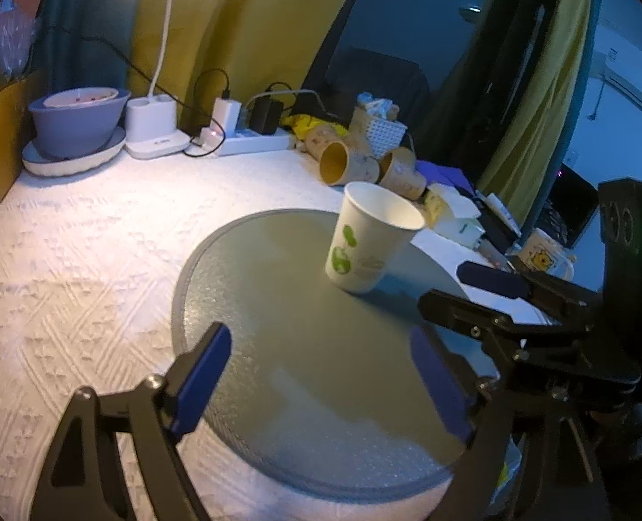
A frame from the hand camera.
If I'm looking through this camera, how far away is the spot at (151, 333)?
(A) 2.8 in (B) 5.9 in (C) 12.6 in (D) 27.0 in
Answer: B
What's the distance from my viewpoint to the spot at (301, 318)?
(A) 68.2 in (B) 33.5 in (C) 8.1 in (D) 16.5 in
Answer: C
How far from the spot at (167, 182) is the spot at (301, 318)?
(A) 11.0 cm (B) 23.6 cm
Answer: B
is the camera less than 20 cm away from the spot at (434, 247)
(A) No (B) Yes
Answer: A
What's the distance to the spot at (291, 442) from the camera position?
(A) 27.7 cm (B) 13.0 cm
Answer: B
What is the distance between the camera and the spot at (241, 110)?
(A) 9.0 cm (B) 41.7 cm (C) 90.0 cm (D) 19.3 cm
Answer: B
